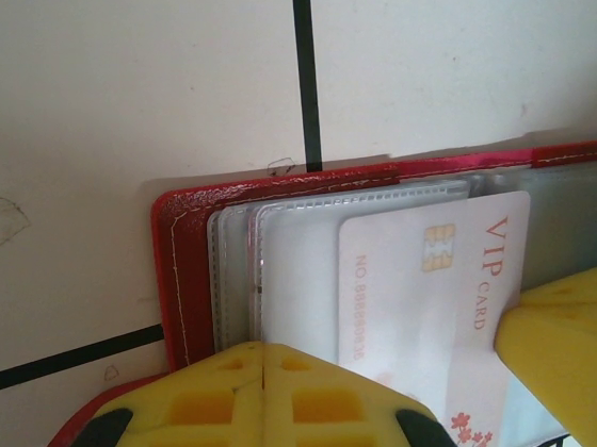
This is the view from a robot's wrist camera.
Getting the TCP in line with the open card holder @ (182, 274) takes 1.6 centimetres left and 2.3 centimetres up.
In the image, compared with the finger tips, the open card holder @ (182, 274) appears higher.
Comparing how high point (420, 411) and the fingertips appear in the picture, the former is lower.
